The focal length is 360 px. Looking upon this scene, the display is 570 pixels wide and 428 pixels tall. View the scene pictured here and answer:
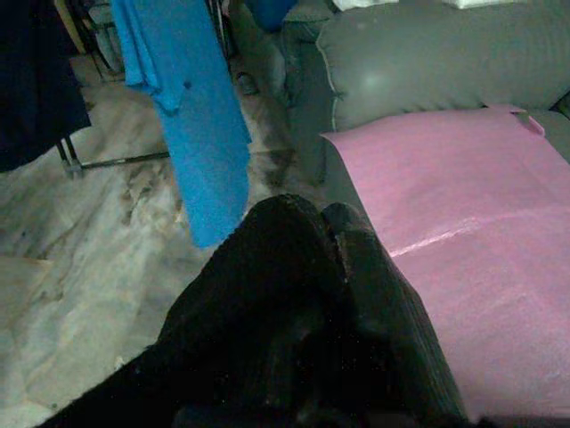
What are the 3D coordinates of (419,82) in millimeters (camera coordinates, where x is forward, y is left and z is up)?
(654, -245, 233)

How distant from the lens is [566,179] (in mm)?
559

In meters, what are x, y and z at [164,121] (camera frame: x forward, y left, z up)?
(0.646, 0.215, 0.159)

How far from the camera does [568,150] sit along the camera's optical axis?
0.644m

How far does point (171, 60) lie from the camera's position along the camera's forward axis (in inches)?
24.27

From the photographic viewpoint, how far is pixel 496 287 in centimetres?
45.4

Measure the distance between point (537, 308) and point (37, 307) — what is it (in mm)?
1068

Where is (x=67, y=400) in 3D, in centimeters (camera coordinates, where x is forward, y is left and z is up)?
(77.8, 46.8, -41.0)

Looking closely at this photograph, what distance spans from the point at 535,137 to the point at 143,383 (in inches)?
29.57

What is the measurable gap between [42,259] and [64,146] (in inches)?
15.64

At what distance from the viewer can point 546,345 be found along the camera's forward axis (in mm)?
411

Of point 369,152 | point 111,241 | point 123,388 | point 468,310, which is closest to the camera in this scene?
point 123,388

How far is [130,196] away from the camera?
118.9 centimetres

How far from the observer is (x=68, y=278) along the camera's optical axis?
3.216 ft

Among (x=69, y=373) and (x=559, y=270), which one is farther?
(x=69, y=373)

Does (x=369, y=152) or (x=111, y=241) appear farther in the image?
(x=111, y=241)

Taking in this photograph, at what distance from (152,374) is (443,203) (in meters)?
0.525

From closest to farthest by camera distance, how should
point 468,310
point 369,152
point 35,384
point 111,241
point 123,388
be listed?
point 123,388 < point 468,310 < point 369,152 < point 35,384 < point 111,241

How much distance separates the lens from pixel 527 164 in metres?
0.577

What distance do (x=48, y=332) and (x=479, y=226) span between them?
967 mm

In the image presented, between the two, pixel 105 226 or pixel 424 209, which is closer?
pixel 424 209

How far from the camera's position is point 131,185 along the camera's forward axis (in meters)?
1.230

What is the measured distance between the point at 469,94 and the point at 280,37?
50.2 cm
